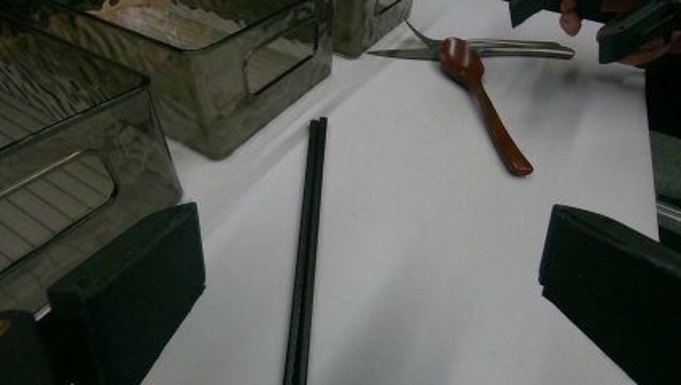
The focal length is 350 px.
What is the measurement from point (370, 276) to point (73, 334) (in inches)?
5.82

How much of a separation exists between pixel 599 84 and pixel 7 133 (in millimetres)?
502

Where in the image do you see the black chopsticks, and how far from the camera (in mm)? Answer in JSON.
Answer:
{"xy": [310, 241], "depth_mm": 198}

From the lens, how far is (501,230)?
215 mm

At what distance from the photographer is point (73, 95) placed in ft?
0.684

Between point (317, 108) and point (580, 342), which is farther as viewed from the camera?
point (317, 108)

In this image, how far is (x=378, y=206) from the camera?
221 millimetres

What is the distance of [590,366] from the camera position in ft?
0.542

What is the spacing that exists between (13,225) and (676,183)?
1414 mm

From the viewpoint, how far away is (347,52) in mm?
338

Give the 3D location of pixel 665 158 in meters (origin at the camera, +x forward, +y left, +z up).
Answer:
(1.013, -0.951, 0.102)

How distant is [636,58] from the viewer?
307 mm

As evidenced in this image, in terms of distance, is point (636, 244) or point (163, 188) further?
point (163, 188)

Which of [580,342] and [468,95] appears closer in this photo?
[580,342]

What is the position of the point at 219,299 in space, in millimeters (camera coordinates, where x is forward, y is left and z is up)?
(173, 60, -53)

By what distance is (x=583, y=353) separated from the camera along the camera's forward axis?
169 millimetres

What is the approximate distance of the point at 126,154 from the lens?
162 mm

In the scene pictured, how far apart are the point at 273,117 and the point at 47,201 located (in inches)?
5.87
